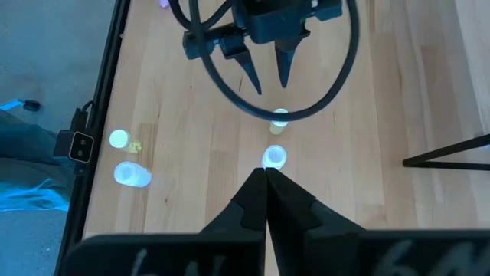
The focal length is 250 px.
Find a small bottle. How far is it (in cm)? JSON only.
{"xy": [132, 175], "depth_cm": 34.6}
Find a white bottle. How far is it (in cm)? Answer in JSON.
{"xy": [274, 157], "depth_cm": 34.6}
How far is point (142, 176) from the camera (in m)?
0.373
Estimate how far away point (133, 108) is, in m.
0.438
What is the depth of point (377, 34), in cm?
46.6
